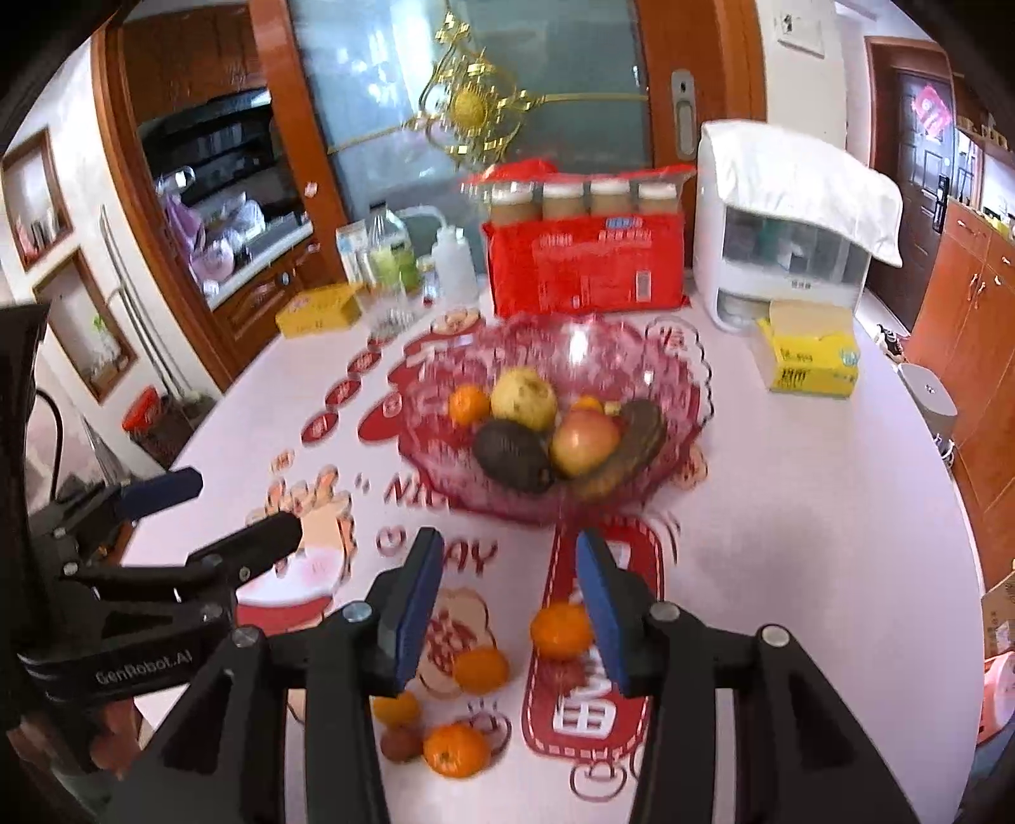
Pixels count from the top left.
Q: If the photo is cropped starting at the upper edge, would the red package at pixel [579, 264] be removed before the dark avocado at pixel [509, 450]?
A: yes
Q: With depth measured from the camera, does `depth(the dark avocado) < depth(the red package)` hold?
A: yes
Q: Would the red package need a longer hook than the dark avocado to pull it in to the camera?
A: yes
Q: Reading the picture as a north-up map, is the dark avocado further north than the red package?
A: no
